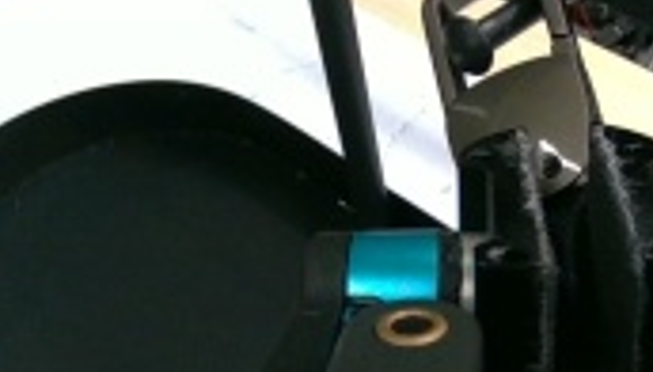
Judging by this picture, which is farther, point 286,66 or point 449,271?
point 286,66

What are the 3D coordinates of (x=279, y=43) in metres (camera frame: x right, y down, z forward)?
(-0.021, -0.070, 0.430)

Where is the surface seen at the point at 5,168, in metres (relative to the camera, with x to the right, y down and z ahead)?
(-0.128, -0.006, 0.373)

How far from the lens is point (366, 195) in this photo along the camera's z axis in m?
0.295

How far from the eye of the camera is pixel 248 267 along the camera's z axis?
0.332 m

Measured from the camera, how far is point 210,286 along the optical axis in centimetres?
32.8

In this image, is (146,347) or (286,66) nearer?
(146,347)

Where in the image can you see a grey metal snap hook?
(518, 77)

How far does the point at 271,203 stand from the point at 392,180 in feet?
0.168

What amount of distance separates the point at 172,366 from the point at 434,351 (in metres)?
0.249

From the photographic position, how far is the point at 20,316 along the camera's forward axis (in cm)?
33.5

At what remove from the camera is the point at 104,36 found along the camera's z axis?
1.493 feet

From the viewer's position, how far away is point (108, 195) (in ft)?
1.219

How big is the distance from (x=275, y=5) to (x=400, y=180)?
0.478ft

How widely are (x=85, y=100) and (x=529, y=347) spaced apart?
0.321 m

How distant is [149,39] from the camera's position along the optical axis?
0.448 metres

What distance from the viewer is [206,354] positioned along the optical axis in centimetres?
30.8
